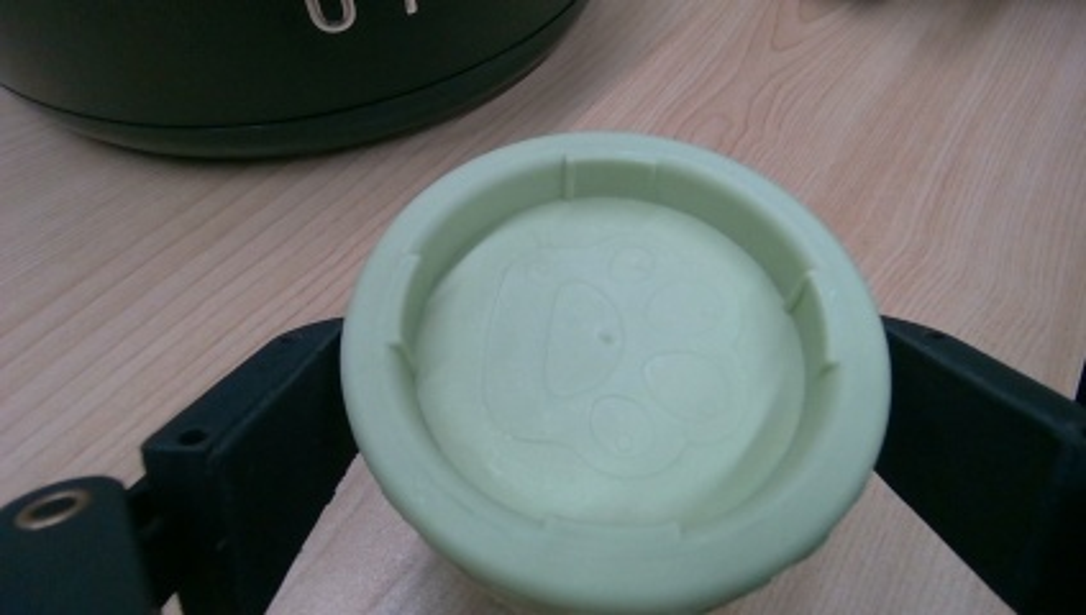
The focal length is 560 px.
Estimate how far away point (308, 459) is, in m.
0.075
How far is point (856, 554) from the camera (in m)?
0.132
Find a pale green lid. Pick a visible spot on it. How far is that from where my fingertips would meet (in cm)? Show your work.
Where the fingertips would meet: at (590, 344), depth ~ 11.4 cm
Pale green lid: at (615, 367), depth ~ 8.2 cm
Ahead = object depth - fingertip depth = 8.2 - 11.4 = -3.2 cm
Right of the fingertips ~ 0.1 cm
Down from the fingertips ~ 0.1 cm
Total distance = sqrt(ahead**2 + right**2 + down**2) = sqrt((-3.2)**2 + 0.1**2 + 0.1**2) = 3.2 cm
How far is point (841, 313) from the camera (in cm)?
7.9
